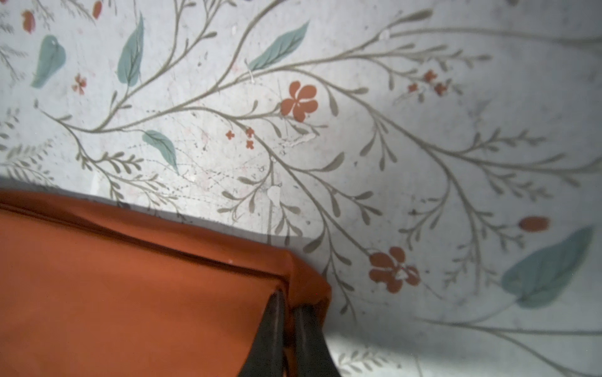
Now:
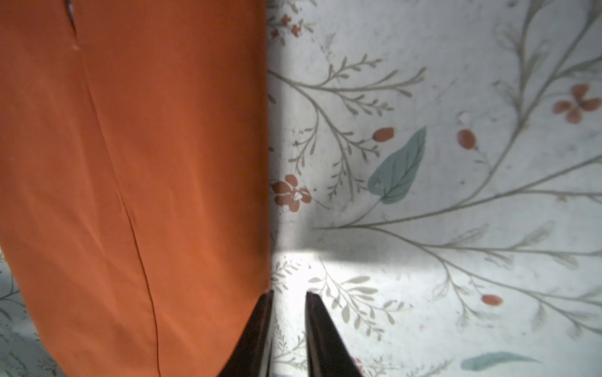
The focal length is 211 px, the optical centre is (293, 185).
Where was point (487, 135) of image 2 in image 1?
out of view
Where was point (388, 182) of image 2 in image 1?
[531, 282]
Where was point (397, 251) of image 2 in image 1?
[529, 371]
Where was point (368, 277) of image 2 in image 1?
out of view
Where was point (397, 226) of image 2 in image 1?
[534, 339]
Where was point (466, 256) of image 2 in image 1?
out of view
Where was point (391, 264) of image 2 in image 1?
out of view
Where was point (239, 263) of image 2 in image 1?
hidden
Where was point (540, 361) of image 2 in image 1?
out of view
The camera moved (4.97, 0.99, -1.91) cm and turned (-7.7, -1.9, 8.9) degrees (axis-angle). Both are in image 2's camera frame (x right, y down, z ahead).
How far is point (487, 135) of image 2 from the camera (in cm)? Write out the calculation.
Match in image 1: out of view, so can't triangulate
Estimated depth ≈ 8.3 cm
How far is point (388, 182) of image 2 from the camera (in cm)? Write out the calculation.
Match in image 1: (531, 282)
Lens distortion: small, but non-square pixels can throw off triangulation
Estimated depth ≈ 9.7 cm
